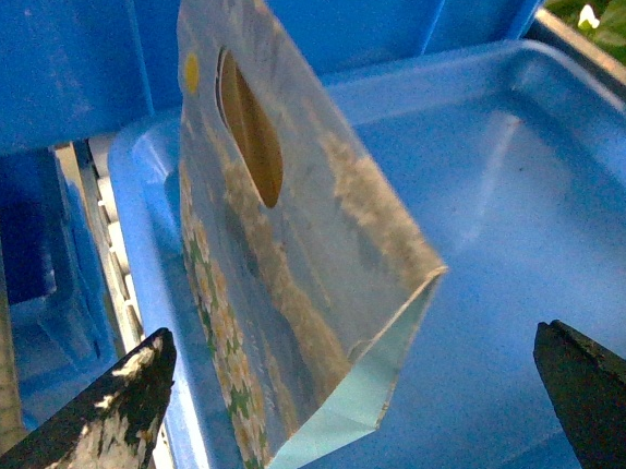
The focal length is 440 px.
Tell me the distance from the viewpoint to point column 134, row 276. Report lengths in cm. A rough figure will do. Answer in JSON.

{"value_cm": 20}

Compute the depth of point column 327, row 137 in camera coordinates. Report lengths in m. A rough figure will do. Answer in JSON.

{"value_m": 0.08}

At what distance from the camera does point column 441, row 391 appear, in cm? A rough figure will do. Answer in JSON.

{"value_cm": 21}

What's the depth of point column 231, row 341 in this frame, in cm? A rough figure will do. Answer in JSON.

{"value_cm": 17}

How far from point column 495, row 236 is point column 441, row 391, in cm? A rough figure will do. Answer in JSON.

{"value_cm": 11}

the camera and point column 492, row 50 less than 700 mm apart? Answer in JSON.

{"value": true}

